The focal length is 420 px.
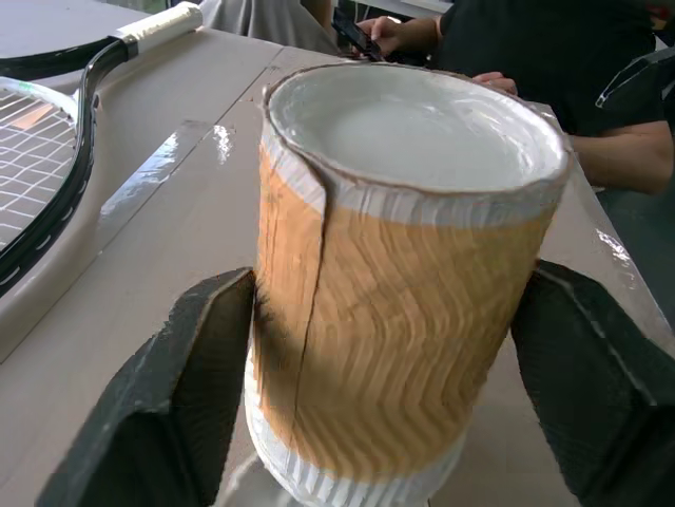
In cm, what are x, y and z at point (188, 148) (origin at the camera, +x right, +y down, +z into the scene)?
(-12.5, -8.9, 34.3)

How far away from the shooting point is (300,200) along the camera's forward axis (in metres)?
0.067

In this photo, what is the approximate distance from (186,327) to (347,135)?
0.146ft

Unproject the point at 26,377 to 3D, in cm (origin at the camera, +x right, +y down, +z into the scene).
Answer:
(-14.4, 5.6, 19.0)

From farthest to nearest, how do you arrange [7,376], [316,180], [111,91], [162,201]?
[111,91] → [162,201] → [7,376] → [316,180]

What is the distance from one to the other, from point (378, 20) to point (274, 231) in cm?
96.1

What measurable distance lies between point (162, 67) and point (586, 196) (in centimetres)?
46.2

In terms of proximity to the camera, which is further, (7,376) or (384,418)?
(7,376)

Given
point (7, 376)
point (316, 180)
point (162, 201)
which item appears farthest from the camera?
point (162, 201)

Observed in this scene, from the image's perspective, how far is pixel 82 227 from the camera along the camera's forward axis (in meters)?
0.261

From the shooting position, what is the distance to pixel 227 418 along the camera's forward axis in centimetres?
7.6

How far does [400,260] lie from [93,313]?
212mm

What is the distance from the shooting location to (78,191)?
0.837ft

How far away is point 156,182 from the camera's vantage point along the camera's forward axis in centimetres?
30.5

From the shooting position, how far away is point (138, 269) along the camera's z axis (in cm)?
24.6

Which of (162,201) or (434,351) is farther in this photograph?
(162,201)

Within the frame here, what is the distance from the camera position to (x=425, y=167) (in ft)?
0.238

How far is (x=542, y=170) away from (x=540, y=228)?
0.010 metres

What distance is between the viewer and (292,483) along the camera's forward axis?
95 millimetres

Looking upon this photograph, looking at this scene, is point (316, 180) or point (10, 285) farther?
point (10, 285)

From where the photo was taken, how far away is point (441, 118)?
9.3 cm

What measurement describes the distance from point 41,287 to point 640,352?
0.862 ft

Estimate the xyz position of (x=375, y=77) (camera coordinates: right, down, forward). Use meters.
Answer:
(0.009, -0.043, 0.099)
